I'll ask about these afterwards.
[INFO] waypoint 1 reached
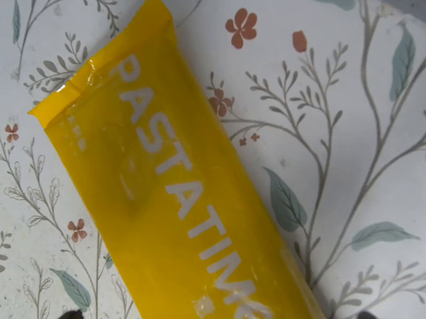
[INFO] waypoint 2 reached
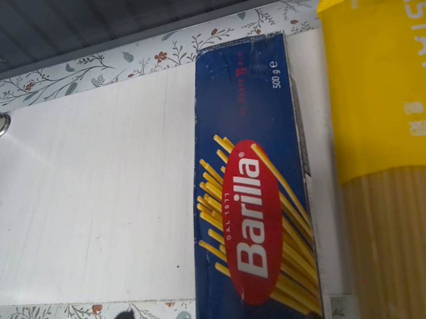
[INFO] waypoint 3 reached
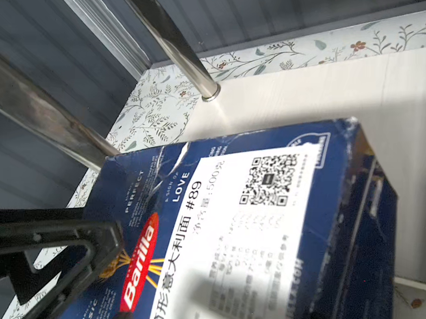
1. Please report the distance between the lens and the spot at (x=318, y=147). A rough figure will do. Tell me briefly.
Close to 4in.
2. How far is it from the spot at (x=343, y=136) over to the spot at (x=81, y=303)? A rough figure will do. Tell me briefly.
About 6in apart.
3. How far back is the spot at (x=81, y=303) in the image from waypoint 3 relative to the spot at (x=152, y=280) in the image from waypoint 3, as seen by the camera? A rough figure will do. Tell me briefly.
1in, approximately.
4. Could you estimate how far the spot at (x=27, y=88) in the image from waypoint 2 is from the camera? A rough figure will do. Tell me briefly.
18in, roughly.
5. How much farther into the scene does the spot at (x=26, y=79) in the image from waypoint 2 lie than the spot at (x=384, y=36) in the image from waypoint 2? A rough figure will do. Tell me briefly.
It's 11in deeper.
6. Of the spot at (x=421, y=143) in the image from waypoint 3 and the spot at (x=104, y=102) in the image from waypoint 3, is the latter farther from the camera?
Yes.
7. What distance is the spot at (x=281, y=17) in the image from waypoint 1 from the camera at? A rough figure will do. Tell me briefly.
About 5in.
